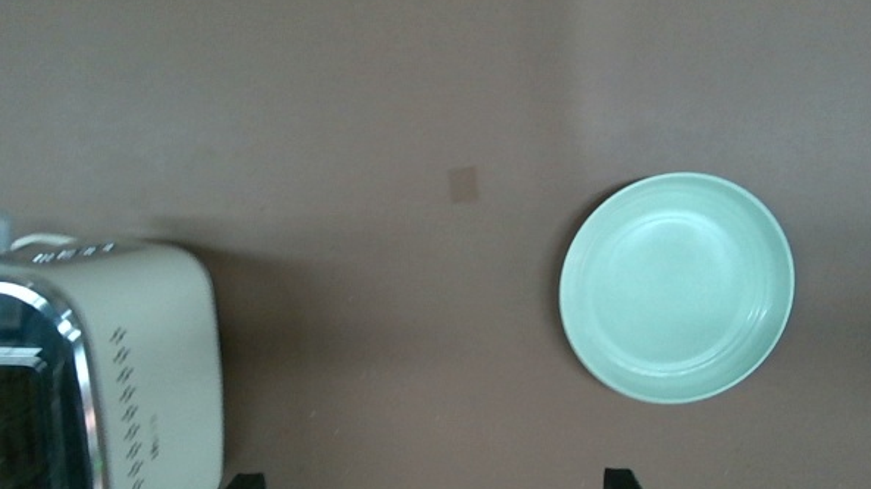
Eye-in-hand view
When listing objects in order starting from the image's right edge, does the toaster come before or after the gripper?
after
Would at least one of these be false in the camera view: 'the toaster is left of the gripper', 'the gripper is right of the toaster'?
no
